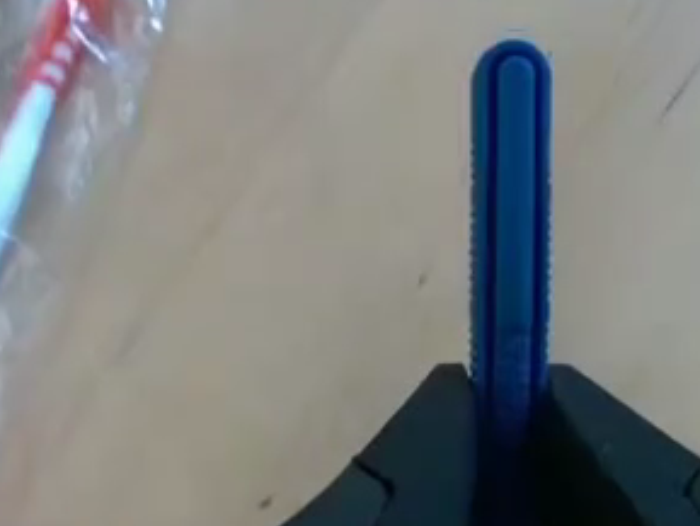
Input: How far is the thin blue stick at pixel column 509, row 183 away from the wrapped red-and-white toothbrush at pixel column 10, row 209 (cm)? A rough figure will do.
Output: That's roughly 10 cm.
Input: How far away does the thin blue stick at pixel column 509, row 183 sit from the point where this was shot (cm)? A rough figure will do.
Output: About 10 cm from the camera.
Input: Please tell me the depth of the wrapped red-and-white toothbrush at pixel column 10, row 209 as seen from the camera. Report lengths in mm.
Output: Roughly 151 mm from the viewpoint.
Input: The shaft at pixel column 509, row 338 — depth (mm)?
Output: Maybe 95 mm.
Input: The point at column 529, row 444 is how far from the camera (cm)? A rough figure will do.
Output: That's 9 cm.
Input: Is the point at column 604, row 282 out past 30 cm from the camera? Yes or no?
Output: no
